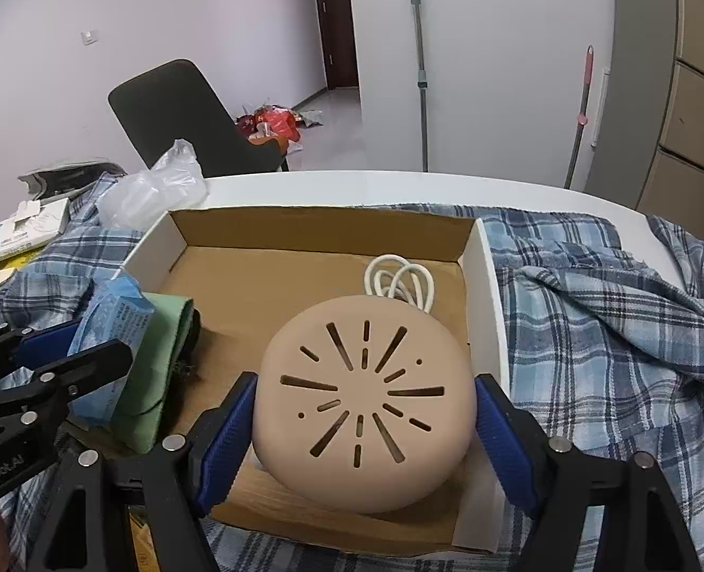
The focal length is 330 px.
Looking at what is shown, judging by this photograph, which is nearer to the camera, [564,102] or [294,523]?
[294,523]

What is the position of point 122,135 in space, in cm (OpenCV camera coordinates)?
(-124.3, -80.9, 129.7)

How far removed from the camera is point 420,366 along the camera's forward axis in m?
0.108

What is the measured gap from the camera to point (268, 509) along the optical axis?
0.125 meters

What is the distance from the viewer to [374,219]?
0.207 m

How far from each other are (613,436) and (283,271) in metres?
0.237

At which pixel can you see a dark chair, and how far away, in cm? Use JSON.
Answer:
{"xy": [178, 111], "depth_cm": 69.7}

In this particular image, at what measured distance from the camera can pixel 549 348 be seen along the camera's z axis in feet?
0.555

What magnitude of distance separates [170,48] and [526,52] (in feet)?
6.322

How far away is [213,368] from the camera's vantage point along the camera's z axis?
0.180m

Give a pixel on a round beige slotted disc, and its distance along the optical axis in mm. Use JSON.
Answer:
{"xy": [361, 414], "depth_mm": 100}

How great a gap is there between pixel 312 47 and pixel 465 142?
114.95 inches

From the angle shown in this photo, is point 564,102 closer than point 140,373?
No

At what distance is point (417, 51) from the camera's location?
3.030 ft

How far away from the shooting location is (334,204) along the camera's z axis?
0.302m

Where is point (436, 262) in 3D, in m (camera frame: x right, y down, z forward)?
(0.058, -0.016, 0.219)

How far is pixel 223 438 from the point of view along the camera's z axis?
78mm

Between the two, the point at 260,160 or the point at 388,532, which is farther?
the point at 260,160

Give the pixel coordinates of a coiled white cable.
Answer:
(399, 280)

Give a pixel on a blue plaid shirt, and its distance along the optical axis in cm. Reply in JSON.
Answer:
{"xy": [630, 360], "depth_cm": 15.0}

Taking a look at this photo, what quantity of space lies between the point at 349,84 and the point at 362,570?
4.158 m
